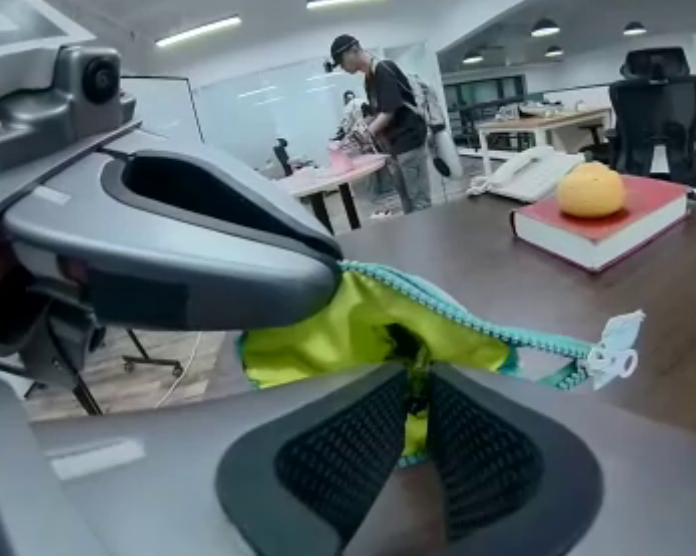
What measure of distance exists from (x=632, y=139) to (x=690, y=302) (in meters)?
1.637

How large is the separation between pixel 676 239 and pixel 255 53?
5305 mm

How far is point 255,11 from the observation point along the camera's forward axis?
3.535 meters

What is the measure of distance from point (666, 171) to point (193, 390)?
2789 millimetres

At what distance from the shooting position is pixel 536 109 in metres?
2.030

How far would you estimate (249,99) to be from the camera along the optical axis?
4.209 m

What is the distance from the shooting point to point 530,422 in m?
0.063

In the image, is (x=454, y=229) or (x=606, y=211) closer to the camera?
(x=606, y=211)

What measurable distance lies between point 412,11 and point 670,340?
19.099 feet

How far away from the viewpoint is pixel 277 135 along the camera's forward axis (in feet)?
14.775

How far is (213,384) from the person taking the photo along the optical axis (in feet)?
1.172

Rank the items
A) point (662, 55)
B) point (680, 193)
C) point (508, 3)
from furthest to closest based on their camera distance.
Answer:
point (508, 3) > point (662, 55) > point (680, 193)

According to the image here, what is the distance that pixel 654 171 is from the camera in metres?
0.998

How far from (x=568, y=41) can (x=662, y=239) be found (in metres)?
5.873

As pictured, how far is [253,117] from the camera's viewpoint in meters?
4.338

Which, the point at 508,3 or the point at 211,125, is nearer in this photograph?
the point at 508,3

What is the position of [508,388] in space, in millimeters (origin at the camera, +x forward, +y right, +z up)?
(80, 45, -34)

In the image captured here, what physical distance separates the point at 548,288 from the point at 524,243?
0.430 ft

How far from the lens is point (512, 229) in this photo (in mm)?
467

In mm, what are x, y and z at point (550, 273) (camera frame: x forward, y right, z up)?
(330, 255, -3)

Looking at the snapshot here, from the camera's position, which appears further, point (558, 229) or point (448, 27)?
point (448, 27)

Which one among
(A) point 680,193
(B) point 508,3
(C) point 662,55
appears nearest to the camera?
(A) point 680,193

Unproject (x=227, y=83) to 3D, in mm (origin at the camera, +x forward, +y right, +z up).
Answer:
(4045, -1990, 2844)
